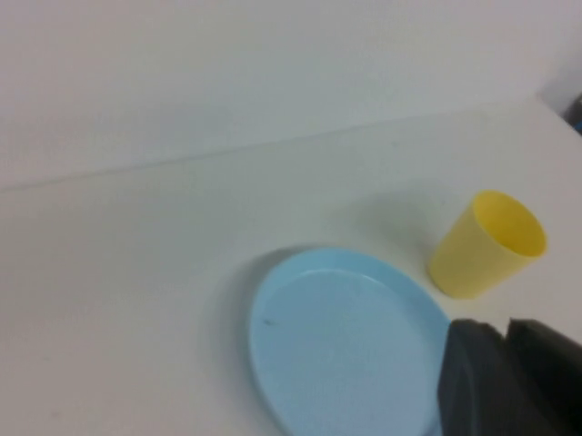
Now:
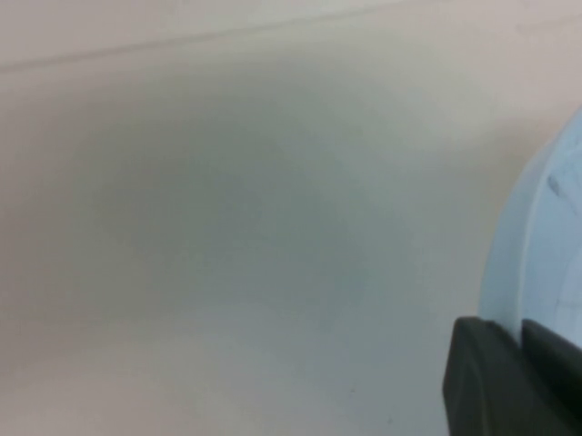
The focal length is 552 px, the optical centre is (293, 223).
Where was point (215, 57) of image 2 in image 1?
[197, 172]
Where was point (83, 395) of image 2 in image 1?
[130, 318]
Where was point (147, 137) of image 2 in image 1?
[160, 211]
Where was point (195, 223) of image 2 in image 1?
[184, 249]
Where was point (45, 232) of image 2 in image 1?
[111, 252]
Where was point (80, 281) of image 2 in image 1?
[127, 273]
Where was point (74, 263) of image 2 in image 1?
[124, 266]
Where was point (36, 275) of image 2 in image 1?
[107, 270]
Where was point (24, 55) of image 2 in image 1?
[99, 174]
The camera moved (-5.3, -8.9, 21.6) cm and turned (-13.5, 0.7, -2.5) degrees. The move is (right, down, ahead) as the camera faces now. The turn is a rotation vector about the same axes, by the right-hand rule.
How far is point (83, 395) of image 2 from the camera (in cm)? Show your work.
Same point in image 1: (130, 318)
Lens distortion: small
Without the rotation = (130, 318) rotated by (13.5, -0.7, 2.5) degrees = (123, 180)
Shift in y = 180 - 395 = -215 px
Pixels from centre = 180 - 223 = -43 px
Depth = (focal length × move down - pixels from centre × move ahead) / shift = (552 × (-8.9) - (-43) × 21.6) / (-215) = (-4912.8 - (-928.8)) / (-215) = -3984 / (-215) = 18.5 cm
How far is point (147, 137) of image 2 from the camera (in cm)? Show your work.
Same point in image 1: (160, 211)
Lens distortion: small
Without the rotation = (160, 211) rotated by (13.5, -0.7, 2.5) degrees = (152, 71)
Shift in y = 71 - 137 = -66 px
Pixels from centre = 71 - 223 = -152 px
Depth = (focal length × move down - pixels from centre × move ahead) / shift = (552 × (-8.9) - (-152) × 21.6) / (-66) = (-4912.8 - (-3283.2)) / (-66) = -1629.6 / (-66) = 24.7 cm
